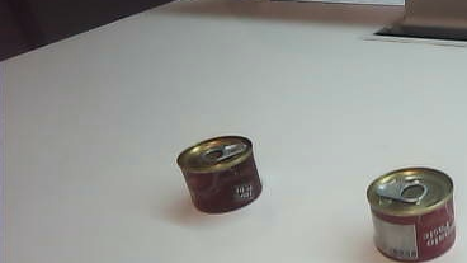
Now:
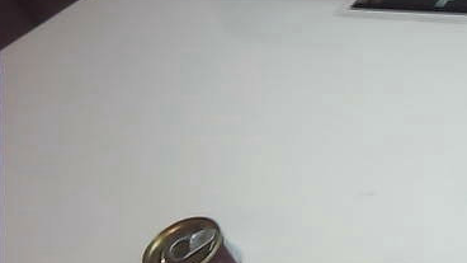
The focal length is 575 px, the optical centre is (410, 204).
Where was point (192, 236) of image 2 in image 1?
[225, 148]
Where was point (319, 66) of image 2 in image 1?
[342, 69]
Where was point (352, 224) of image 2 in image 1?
[367, 164]
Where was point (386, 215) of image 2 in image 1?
[399, 159]
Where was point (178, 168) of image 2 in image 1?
[207, 126]
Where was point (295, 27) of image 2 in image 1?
[322, 44]
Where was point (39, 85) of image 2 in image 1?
[78, 71]
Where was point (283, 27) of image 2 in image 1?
[311, 44]
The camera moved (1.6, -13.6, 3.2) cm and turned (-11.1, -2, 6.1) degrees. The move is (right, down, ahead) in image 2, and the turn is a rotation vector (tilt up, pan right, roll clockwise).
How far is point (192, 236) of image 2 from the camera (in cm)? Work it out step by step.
Match in image 1: (225, 148)
Lens distortion: small
Without the rotation = (225, 148) rotated by (11.1, 2, -6.1) degrees = (230, 53)
Disparity in y = 53 - 236 = -183 px
Pixels from centre = 53 - 204 = -151 px
Depth = (focal length * move down - pixels from centre * move ahead) / disparity = (575 * (-13.6) - (-151) * 3.2) / (-183) = (-7820 - (-483.2)) / (-183) = -7336.8 / (-183) = 40.1 cm
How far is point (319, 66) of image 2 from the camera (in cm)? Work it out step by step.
Match in image 1: (342, 69)
Lens distortion: small
Without the rotation = (342, 69) rotated by (11.1, 2, -6.1) degrees = (337, -47)
Disparity in y = -47 - 66 = -113 px
Pixels from centre = -47 - 204 = -251 px
Depth = (focal length * move down - pixels from centre * move ahead) / disparity = (575 * (-13.6) - (-251) * 3.2) / (-113) = (-7820 - (-803.2)) / (-113) = -7016.8 / (-113) = 62.1 cm
